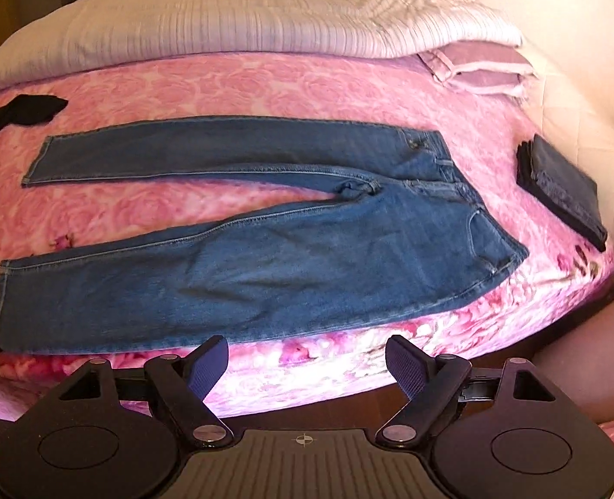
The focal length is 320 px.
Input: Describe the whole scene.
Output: Blue jeans lie spread out on a bed with a pink floral cover, their waist toward the right. A folded dark garment sits on the right, a small black cloth is at the left edge, and a pale striped cover lies along the back. The black jaws of a gripper reach in from the bottom of the view.
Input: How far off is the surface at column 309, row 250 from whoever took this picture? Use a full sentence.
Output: The depth at the surface at column 309, row 250 is 0.455 metres.
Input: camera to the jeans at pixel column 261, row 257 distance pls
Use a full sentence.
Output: Along the camera's viewing axis, the jeans at pixel column 261, row 257 are 0.432 metres out.
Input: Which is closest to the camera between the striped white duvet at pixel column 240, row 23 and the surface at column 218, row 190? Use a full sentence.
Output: Looking at the striped white duvet at pixel column 240, row 23 and the surface at column 218, row 190, what sits nearer the lens is the surface at column 218, row 190.
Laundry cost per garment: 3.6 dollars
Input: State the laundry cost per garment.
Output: 3.6 dollars
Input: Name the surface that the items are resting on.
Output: They are on a bed with a pink floral cover.
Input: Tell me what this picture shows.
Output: A pair of blue jeans is laid out flat on a pink floral bed cover, with a black two-jawed gripper in the foreground.
